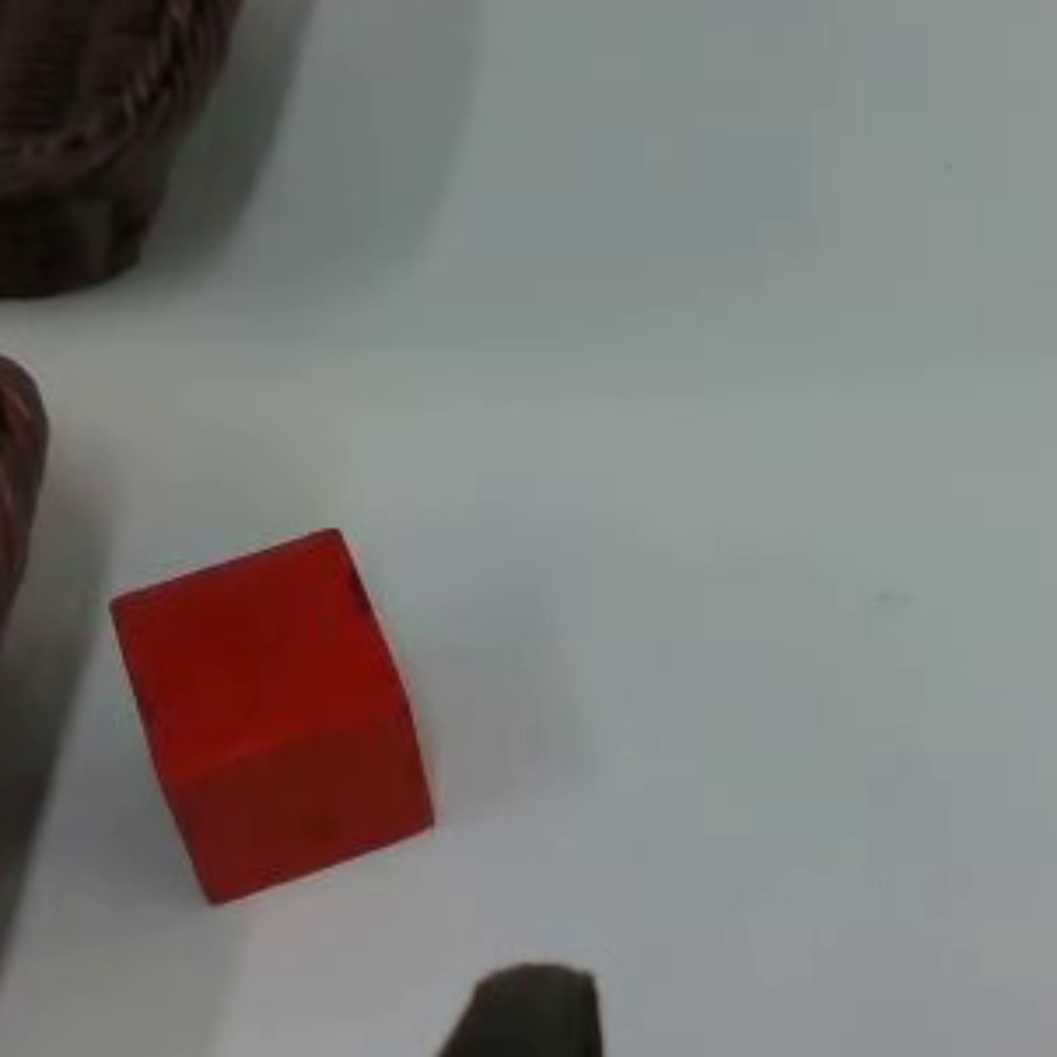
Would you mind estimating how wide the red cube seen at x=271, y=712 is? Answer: Something like 4.9 centimetres.
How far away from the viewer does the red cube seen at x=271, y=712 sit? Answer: It's 41.1 centimetres away.
